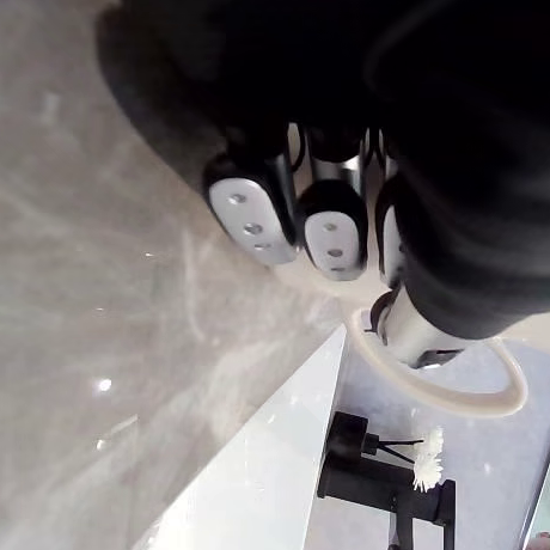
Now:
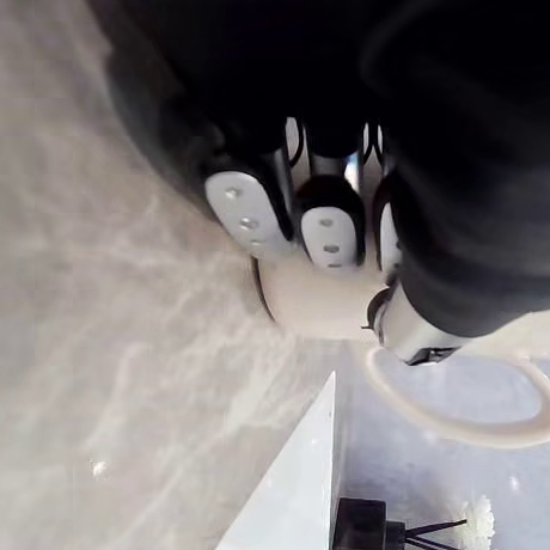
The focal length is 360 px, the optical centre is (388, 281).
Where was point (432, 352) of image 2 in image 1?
on the gripper
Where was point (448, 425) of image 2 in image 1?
hidden
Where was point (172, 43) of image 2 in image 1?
on the gripper
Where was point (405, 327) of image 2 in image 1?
on the gripper
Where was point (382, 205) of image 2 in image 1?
on the gripper
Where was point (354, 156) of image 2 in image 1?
on the gripper
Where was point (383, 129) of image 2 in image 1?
on the gripper
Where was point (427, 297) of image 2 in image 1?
on the gripper
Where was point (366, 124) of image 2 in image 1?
on the gripper
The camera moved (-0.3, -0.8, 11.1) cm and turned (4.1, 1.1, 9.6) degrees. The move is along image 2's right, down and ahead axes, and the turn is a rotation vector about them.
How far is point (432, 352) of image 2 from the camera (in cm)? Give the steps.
Same point in image 1: it moves with the camera, so can't triangulate
Estimated depth ~ 10.7 cm
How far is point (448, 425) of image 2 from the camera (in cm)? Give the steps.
Same point in image 1: hidden, so can't triangulate
Estimated depth ~ 23.3 cm
